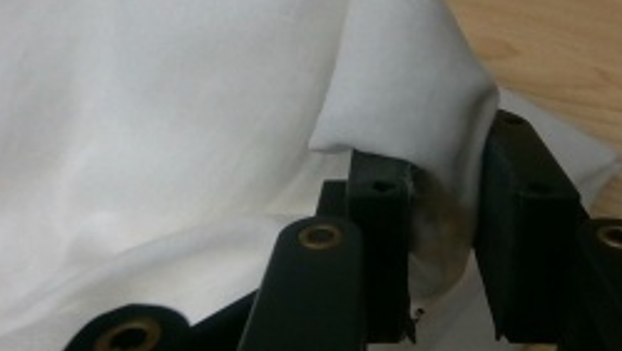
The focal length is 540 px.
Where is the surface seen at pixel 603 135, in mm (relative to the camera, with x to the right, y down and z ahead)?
(94, -12, 163)

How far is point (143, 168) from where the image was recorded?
4.88 inches

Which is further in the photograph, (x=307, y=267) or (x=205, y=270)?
(x=205, y=270)

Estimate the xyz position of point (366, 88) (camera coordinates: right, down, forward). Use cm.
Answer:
(0.9, -1.5, 8.9)

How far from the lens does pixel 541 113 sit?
0.17 metres

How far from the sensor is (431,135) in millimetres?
87

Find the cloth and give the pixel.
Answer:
[108,80]

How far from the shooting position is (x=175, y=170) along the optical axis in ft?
0.39

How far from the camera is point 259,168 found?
11.1cm

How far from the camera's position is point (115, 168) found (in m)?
0.13

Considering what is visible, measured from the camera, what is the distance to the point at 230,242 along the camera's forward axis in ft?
0.35

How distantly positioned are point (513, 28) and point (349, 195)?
14.5 cm

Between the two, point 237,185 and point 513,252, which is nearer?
point 513,252

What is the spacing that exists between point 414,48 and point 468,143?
19mm

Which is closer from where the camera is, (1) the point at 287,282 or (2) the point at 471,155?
(1) the point at 287,282

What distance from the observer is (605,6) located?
0.604 ft

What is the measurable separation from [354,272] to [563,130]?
0.13 metres
